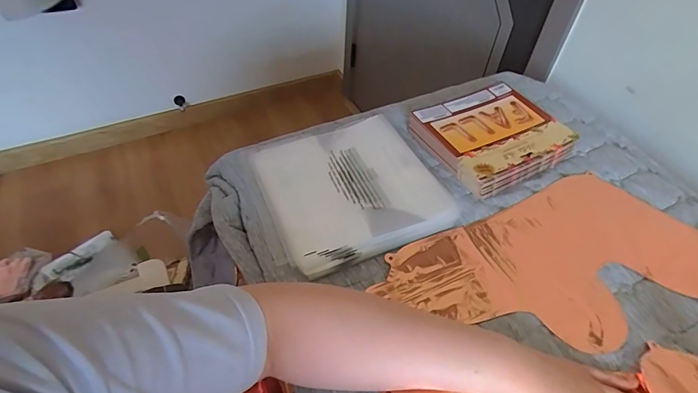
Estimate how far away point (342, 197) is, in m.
0.540
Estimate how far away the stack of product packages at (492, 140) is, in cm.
63.8
